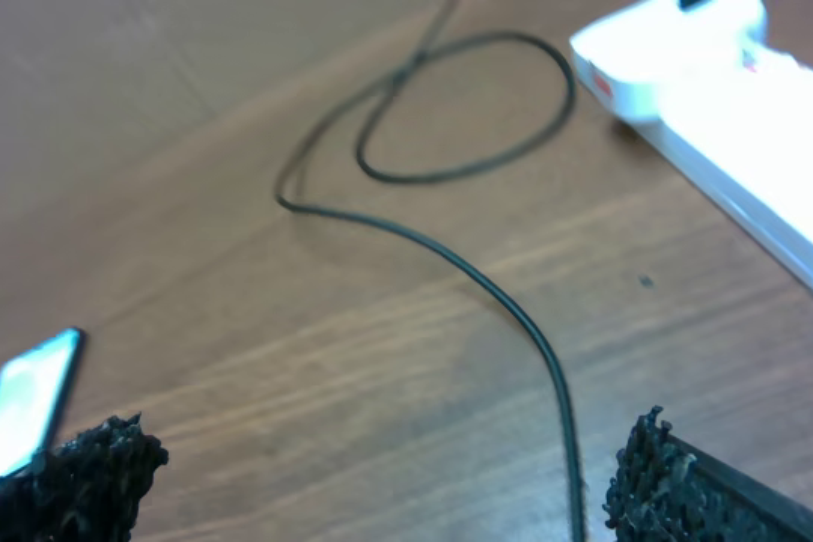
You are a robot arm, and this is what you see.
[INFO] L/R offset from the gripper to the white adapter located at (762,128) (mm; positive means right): 154
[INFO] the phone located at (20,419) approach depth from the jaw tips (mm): 181
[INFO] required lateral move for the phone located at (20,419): left
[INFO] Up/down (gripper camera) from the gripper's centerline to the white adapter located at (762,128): up
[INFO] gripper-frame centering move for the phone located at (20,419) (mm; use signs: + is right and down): (-250, 157)
